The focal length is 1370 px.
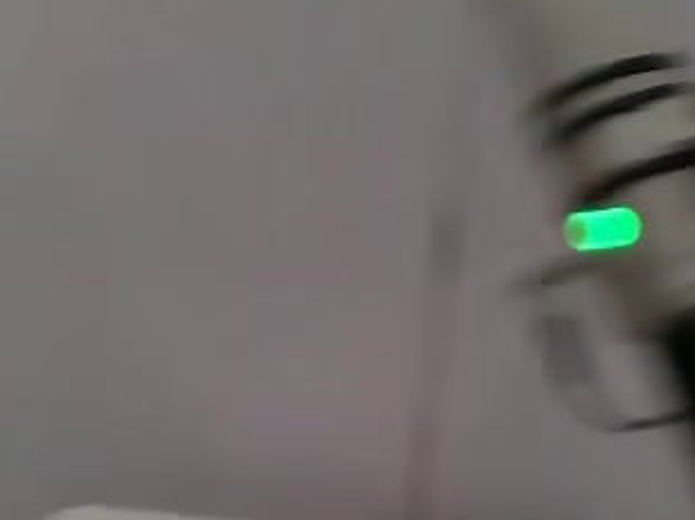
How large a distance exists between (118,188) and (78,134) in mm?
38

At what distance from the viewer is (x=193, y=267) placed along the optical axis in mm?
800

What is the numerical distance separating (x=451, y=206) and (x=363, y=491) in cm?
18.1

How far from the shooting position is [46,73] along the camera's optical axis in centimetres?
77.9

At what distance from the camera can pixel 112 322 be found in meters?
0.806

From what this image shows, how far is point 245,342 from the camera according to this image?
0.808 m

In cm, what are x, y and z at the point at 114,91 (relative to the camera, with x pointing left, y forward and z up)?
(13.1, 78.1, 9.5)

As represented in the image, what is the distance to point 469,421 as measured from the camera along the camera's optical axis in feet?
2.681

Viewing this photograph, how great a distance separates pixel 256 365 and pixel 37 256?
0.461ft

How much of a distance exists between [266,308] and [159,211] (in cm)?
8.3

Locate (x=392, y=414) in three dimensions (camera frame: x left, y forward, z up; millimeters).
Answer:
(-27, 817, -93)

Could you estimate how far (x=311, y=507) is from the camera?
827 mm

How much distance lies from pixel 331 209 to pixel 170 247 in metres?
0.095

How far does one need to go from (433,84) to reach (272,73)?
3.60 inches

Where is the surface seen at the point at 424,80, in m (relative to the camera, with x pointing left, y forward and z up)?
(-0.044, 0.779, 0.103)

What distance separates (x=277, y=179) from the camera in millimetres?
790

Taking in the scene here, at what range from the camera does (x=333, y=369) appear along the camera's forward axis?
0.811 m

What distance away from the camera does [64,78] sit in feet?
2.557
